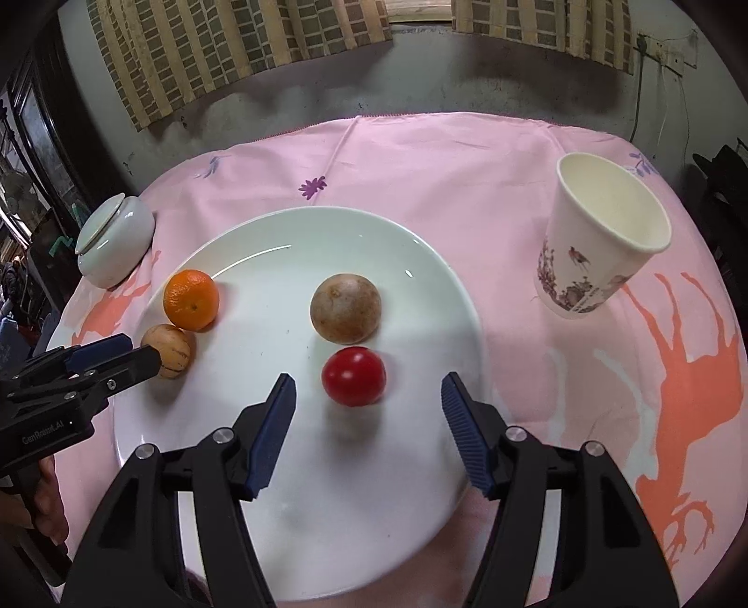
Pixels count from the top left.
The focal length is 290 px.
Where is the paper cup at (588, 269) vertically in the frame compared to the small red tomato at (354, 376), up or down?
up
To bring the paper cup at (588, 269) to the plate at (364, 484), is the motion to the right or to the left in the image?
left
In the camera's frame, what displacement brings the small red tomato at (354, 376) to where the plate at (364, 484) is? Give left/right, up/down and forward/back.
0.5 cm right, then 5.7 cm down, then 0.9 cm back
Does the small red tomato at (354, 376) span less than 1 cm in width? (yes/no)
no
